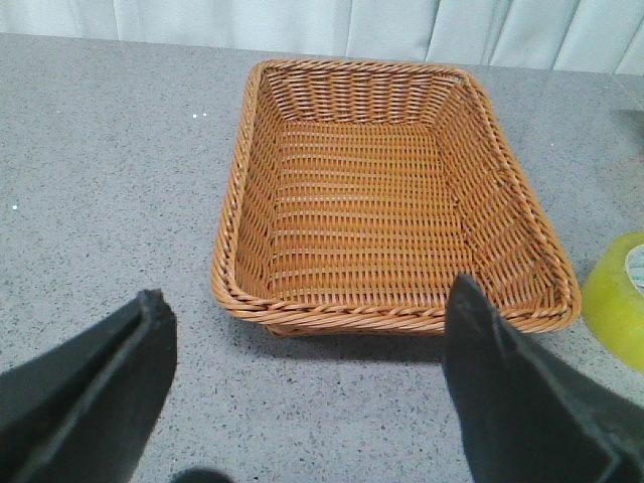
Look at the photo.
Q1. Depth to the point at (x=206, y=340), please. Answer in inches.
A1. 13.8 in.

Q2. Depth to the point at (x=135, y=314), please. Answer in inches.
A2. 3.7 in.

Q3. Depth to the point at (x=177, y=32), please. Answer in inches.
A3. 26.6 in.

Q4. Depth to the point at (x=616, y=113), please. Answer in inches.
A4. 25.1 in.

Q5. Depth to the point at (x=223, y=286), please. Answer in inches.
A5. 11.9 in.

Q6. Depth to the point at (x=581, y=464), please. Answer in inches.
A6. 2.7 in.

